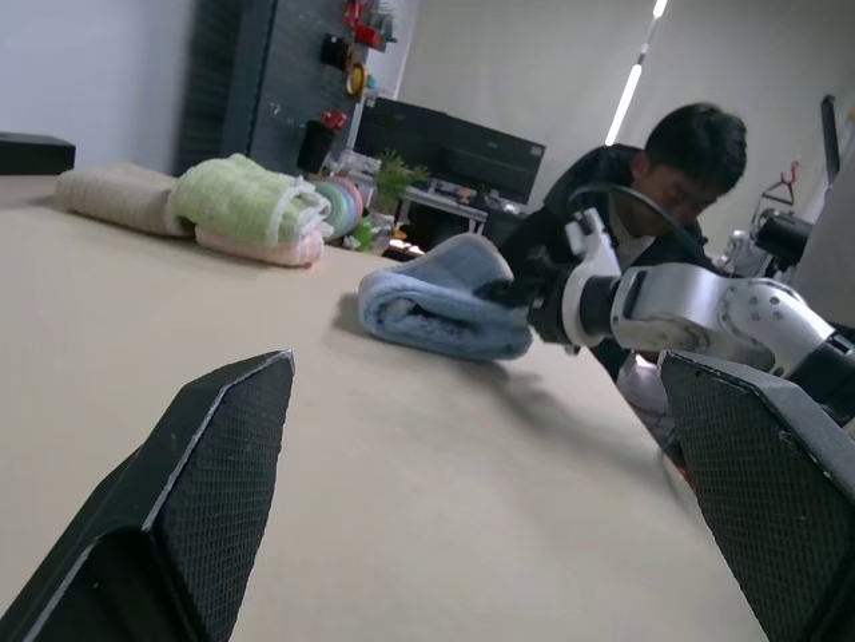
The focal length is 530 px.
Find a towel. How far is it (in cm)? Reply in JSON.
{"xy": [417, 304], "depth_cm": 44.8}
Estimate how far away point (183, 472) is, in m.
0.061
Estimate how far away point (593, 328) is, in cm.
40.0
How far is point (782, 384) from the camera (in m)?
0.076
